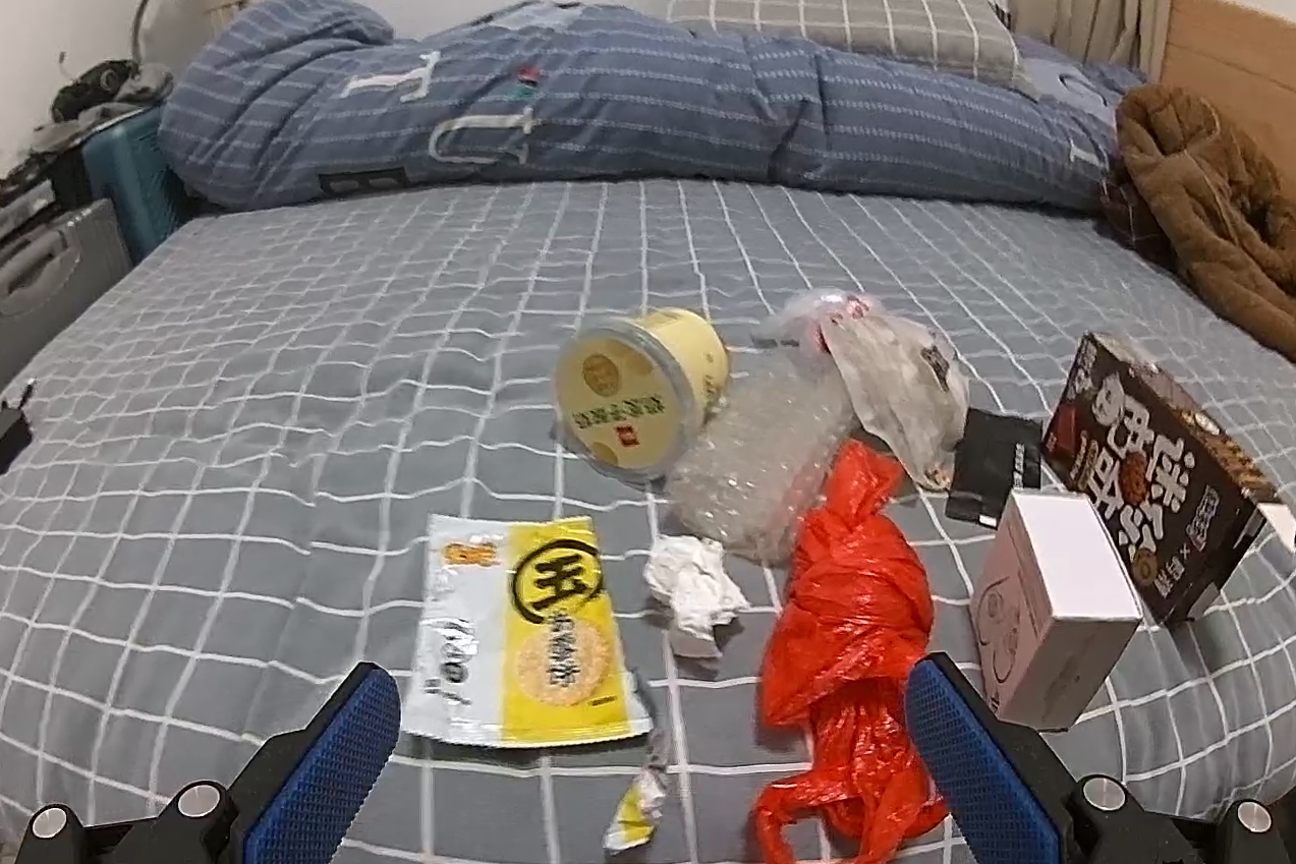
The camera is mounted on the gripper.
Which side of the image should the white box seen at [1059, 606] move toward to become horizontally centred?
=> left
In this photo, which way must the white box seen at [1059, 606] travel vertically to reach the pillow seen at [840, 10]: up or down?
=> up
Keeping the torn wrapper scrap where it is, which way must the brown carton seen at [1156, 488] be moved to reach it, right or left?
=> left
In terms of width, is the yellow snack wrapper larger than 200 mm?
=> no
